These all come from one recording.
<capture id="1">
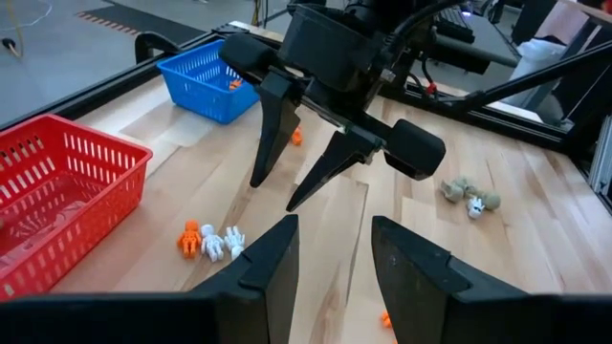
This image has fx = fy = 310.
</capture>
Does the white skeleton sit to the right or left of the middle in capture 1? left
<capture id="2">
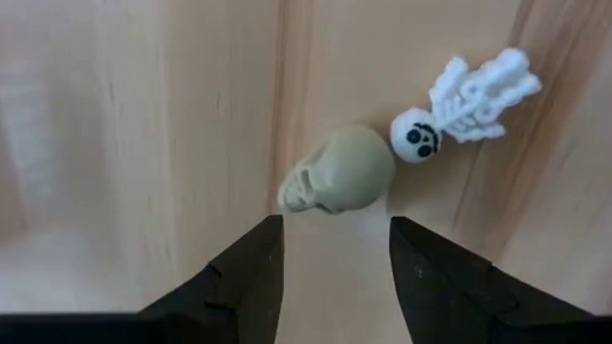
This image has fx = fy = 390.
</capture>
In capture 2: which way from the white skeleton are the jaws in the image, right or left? left
